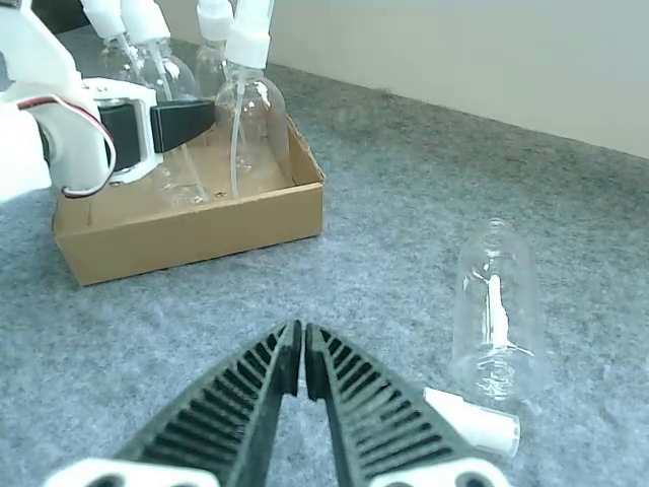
The surface at x=275, y=21 farther than the box wall at x=193, y=239 by? Measure in cm. Roughly is fine.
Looks like 23cm.

The surface at x=246, y=124 farther than the surface at x=605, y=438 by? Measure in cm. Roughly is fine.
Looks like 6cm.

Estimate depth: the surface at x=595, y=378. Measure in cm. Roughly is fine.
Somewhere near 23cm.

In this photo, does the surface at x=515, y=162 lie less than 20cm from the point the shot was taken from? (yes/no)
No.

Depth reading at the surface at x=488, y=317? Measure in cm. Roughly is fine.
Estimated at 25cm.

How far off is the surface at x=214, y=223 from whoever took this picture? Measure in cm. Roughly is fine.
It's roughly 27cm from the lens.

